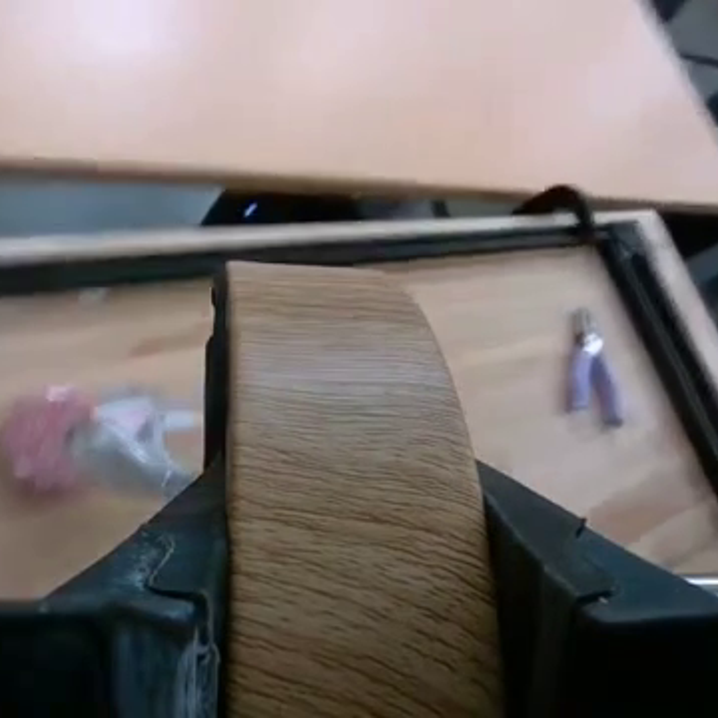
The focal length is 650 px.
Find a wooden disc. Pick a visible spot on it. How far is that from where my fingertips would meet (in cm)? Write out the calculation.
Where the fingertips would meet: pixel (353, 477), depth: about 11.0 cm
Wooden disc: pixel (361, 637), depth: about 7.8 cm
Forward = object depth - fingertip depth = 7.8 - 11.0 = -3.2 cm
Right of the fingertips: about -0.2 cm
Down from the fingertips: about 1.4 cm
Straight-line distance = sqrt(forward^2 + right^2 + down^2) = sqrt((-3.2)^2 + (-0.2)^2 + 1.4^2) = 3.5 cm
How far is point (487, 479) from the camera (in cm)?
9.9
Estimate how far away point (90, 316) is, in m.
0.443
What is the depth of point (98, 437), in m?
0.383
